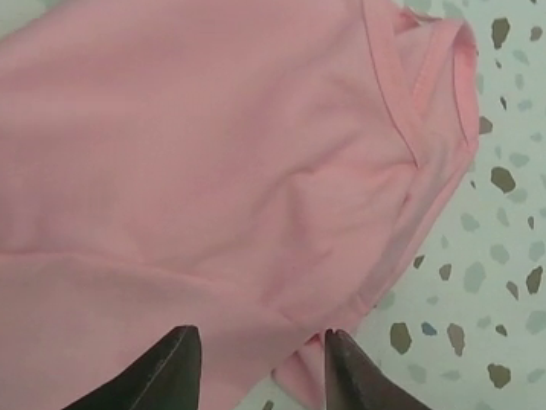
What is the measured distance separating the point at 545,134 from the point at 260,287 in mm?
234

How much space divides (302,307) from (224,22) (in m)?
0.151

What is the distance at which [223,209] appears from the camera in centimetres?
31.5

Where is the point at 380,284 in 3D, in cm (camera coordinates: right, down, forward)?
(5.9, 4.4, 32.2)

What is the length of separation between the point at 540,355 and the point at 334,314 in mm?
169

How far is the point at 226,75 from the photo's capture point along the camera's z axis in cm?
30.7

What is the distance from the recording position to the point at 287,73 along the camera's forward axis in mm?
313

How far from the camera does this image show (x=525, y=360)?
0.375 m

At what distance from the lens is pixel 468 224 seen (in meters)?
0.374

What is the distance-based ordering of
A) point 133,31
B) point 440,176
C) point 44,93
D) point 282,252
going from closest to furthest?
point 44,93, point 133,31, point 282,252, point 440,176

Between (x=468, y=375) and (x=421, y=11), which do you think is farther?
(x=421, y=11)

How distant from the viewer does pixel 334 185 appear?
312 mm

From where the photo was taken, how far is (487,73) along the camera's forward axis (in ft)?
1.302

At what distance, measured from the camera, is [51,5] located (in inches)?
12.01

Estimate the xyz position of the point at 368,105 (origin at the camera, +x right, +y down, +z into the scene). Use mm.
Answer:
(51, -52, 319)

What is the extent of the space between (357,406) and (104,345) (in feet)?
0.730

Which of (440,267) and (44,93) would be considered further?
(440,267)

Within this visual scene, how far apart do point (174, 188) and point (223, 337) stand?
0.267 feet

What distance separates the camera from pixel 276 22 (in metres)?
0.316

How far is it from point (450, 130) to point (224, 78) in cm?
14.7

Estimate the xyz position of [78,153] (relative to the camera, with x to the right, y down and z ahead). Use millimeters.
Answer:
(-90, -24, 282)

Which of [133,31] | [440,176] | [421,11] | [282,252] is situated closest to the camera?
[133,31]

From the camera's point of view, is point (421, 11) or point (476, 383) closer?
point (476, 383)
